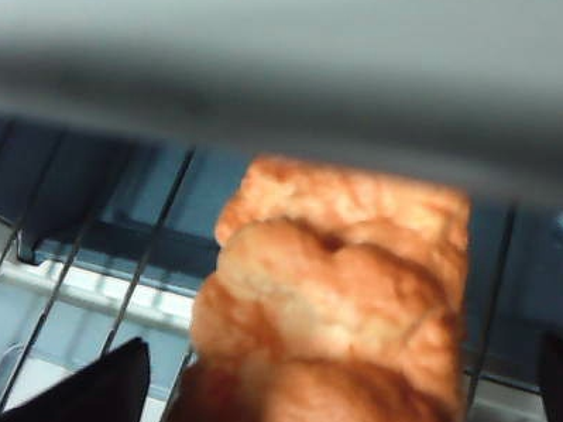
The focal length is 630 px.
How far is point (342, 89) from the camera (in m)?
0.097
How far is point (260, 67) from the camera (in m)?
0.099
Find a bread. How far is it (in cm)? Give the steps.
Pixel: (313, 421)
Edges: (196, 349), (458, 355)
Size in pixels = sqrt((458 - 196)^2 + (355 - 349)^2) = 262 px
Real size ≈ 4.5 cm
Depth = focal length * real size / size in pixels = 630 * 4.5 / 262 = 10.8 cm
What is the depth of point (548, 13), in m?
0.088
